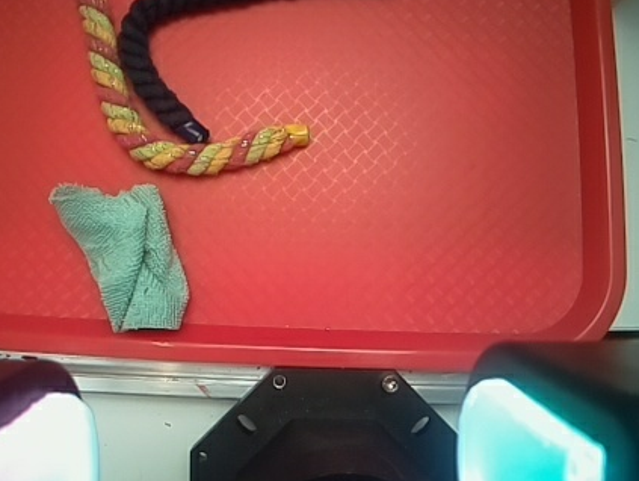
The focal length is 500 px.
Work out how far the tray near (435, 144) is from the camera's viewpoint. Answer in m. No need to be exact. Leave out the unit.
0.28

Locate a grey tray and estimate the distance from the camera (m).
not in view

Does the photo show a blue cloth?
yes

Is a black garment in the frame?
no

